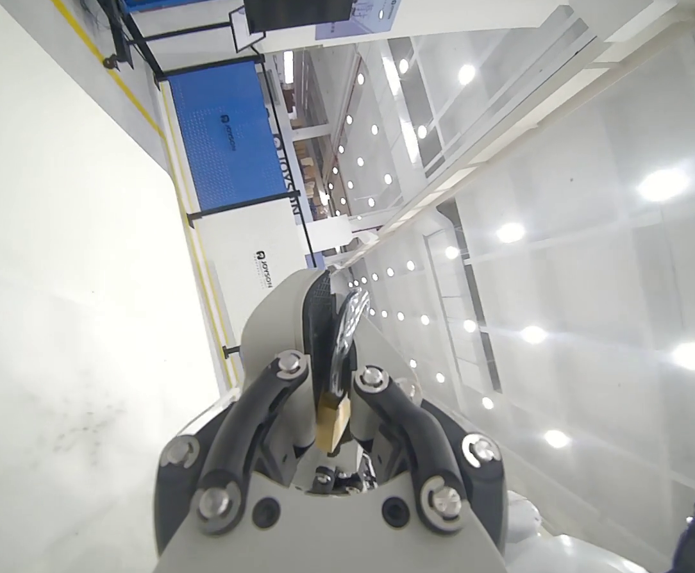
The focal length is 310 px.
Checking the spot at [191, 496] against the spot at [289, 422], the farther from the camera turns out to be the spot at [289, 422].
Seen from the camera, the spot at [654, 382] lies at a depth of 2.97 metres.
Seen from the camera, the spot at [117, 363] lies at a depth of 0.33 metres.
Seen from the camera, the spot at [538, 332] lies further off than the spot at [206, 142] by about 1.86 metres.
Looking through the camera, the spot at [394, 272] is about 7.95 metres away.
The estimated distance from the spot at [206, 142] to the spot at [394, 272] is 6.05 metres.
